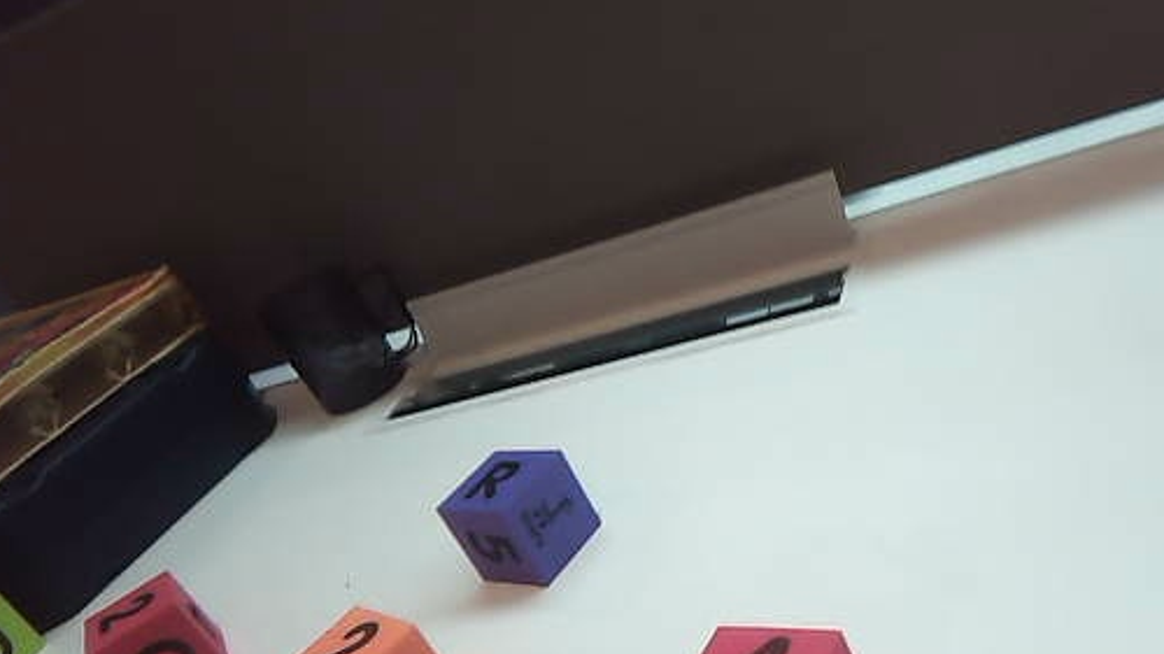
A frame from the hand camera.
Would turning the camera left swing it toward or away from the red foam cube located at (150, 643)?
Answer:
Toward.
If I drag the red foam cube located at (150, 643) straight toward the purple block located at (517, 515), which way does it move in the image, right or left?
Answer:
Right.
Which of the red foam cube located at (150, 643) or the purple block located at (517, 515) leaves more empty space between itself and the bottom of the image?
Answer:
The purple block.
